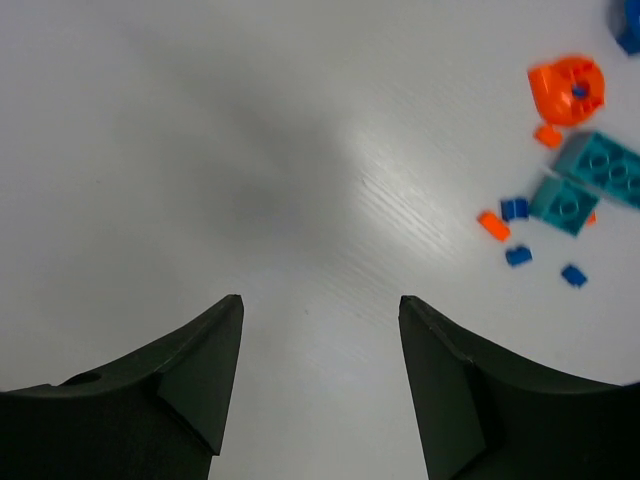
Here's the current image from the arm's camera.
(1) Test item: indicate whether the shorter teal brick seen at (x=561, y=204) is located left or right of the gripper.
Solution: My answer: right.
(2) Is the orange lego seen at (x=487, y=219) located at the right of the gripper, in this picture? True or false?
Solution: True.
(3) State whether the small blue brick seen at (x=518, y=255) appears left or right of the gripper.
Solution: I'd say right.
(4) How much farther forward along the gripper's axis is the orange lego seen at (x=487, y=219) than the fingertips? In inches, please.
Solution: The orange lego seen at (x=487, y=219): 4.7 in.
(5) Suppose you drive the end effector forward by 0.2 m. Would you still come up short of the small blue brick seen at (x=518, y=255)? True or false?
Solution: False.
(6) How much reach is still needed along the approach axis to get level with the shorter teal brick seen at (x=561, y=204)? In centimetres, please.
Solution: Approx. 11.3 cm.
